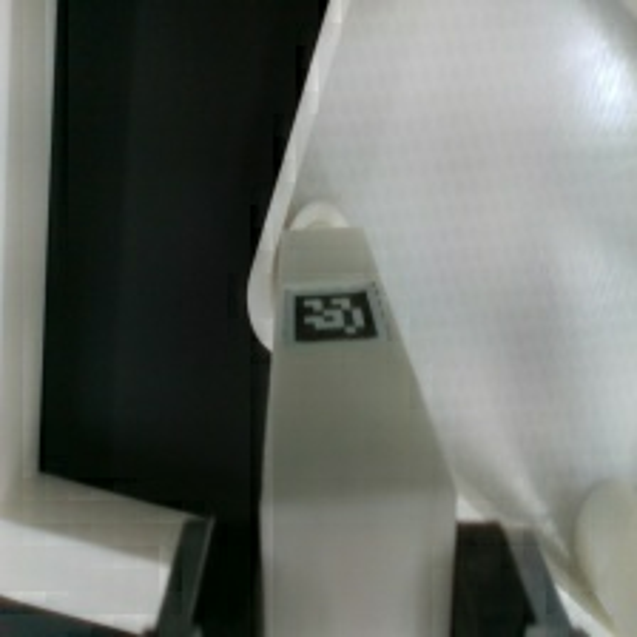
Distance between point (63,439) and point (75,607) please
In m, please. Roughly 0.049 m.
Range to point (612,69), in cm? The depth is 21.0 cm.
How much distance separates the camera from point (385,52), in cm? It's roughly 20.8 cm from the lens.
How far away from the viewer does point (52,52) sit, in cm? 20.4 cm.
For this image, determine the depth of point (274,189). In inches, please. It's 8.4 in away.
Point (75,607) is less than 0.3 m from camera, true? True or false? true
